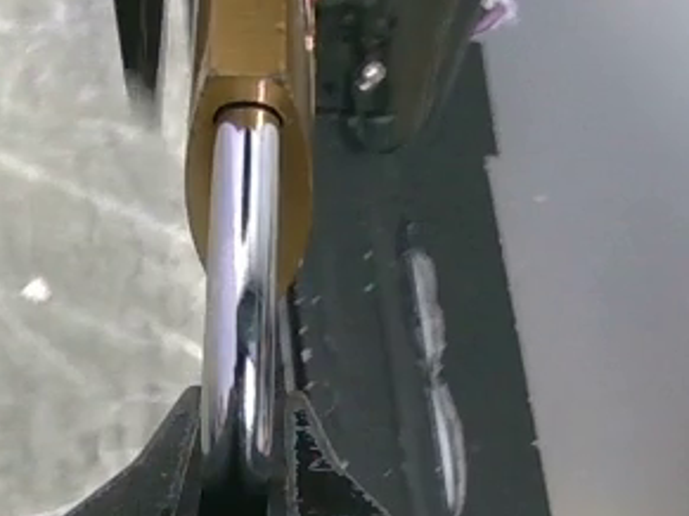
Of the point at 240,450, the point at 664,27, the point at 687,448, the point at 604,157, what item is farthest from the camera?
the point at 664,27

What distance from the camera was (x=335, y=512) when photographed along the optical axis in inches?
3.64

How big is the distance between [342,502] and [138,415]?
283mm

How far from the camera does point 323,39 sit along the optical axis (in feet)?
1.468

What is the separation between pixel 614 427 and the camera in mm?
465

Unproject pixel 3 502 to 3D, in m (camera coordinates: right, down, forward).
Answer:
(-0.126, 0.090, 0.331)

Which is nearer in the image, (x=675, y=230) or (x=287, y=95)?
(x=287, y=95)

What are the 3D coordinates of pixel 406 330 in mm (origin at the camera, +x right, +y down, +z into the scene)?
(28, 34, 428)

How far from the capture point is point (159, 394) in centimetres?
37.0

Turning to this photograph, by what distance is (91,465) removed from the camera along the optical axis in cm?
35.0

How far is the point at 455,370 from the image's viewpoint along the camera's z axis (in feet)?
1.421

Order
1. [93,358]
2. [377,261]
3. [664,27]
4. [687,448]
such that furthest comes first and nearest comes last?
1. [664,27]
2. [687,448]
3. [377,261]
4. [93,358]

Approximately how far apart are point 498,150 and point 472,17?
351 millimetres

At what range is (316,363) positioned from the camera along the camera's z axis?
406 mm

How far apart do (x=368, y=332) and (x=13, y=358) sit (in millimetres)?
156

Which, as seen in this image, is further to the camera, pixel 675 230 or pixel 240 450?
pixel 675 230

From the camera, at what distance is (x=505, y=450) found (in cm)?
43.1

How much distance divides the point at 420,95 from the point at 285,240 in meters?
0.042

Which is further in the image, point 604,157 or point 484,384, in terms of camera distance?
point 604,157

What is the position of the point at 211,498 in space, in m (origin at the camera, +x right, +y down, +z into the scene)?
(-0.014, 0.026, 0.098)

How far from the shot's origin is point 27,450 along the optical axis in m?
0.341

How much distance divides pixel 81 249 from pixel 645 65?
0.355m

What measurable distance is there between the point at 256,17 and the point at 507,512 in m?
0.357
